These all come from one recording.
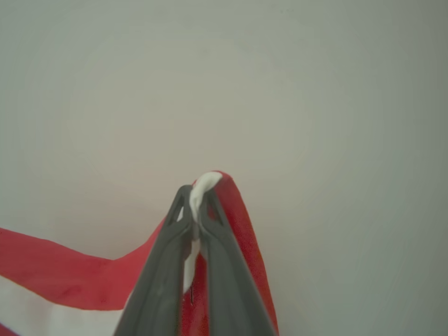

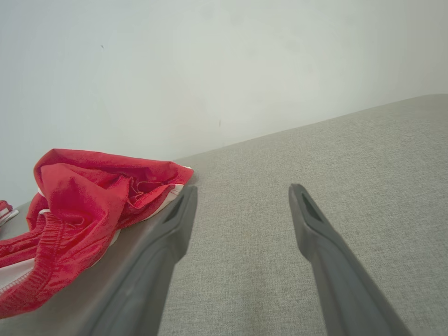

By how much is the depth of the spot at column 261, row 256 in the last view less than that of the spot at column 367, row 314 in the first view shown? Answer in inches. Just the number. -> 2.7
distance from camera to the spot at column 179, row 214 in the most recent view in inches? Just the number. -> 3.7
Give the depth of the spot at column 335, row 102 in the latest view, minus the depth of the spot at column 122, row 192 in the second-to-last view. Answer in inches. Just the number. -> 9.3
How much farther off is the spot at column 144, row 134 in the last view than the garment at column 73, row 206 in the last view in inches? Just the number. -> 14.7
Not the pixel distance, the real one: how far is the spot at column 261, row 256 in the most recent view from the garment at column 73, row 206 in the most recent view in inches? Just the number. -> 8.4
